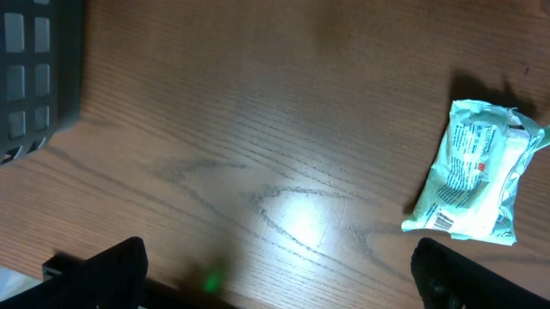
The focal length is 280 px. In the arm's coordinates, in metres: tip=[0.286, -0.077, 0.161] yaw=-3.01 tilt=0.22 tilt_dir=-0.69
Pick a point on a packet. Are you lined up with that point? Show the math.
Packet: at (493, 137)
Where the gripper would land: (304, 137)
Offset right in the image ≈ 0.138 m
Offset up in the image ≈ 0.016 m
Image right, in the arm's axes = (cos(yaw), sin(yaw)) = (cos(-3.01), sin(-3.01)) = (-0.991, -0.131)
Image up, in the arm's axes = (-sin(yaw), cos(yaw)) = (0.131, -0.991)
Move = offset right · image right + offset up · image up = 0.138 · (-0.991, -0.131) + 0.016 · (0.131, -0.991) = (-0.135, -0.034) m
Target = tip + move = (0.286, -0.077) + (-0.135, -0.034) = (0.151, -0.111) m
Length of the move = √((-0.135)² + (-0.034)²) = 0.139 m
Lined up (within 0.02 m)? 0.139 ≥ 0.02, so no
